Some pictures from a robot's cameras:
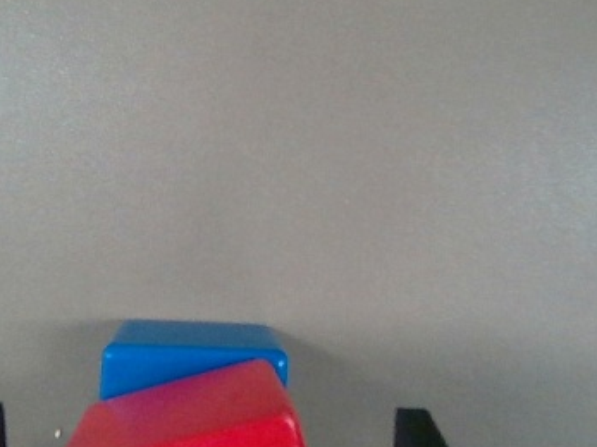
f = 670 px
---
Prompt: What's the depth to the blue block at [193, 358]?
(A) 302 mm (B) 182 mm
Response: (B)

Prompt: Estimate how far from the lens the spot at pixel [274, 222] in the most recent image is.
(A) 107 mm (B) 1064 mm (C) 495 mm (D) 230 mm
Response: (D)

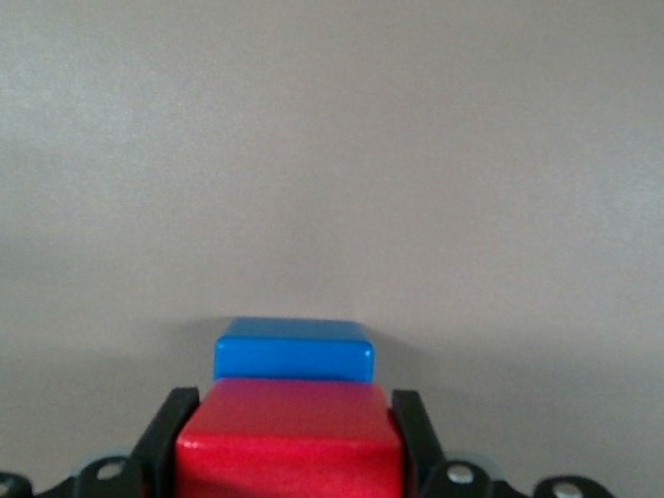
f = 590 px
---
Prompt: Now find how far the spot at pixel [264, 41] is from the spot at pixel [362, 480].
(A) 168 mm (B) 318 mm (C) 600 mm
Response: (A)

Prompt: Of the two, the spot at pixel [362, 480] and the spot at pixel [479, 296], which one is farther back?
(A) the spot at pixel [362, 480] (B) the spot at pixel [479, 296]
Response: (B)

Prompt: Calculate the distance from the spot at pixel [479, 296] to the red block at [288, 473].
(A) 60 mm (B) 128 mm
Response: (B)

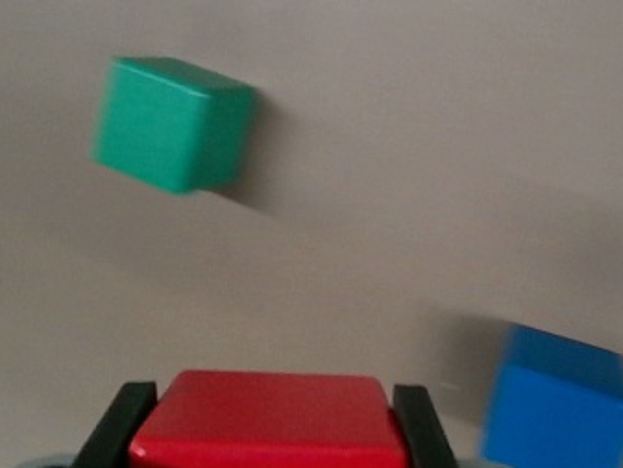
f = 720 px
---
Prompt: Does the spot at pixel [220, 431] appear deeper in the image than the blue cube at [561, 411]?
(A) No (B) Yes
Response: (A)

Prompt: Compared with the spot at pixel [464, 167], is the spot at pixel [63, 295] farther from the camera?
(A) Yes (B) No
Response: (A)

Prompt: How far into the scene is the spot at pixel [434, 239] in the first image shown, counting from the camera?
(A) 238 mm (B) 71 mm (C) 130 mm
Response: (A)

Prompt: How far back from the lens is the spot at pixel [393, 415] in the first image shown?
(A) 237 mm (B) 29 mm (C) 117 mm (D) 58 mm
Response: (A)

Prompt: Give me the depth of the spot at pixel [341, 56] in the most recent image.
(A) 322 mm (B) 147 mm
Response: (A)

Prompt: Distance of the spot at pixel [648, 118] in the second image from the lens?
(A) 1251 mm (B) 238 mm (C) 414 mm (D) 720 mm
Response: (B)

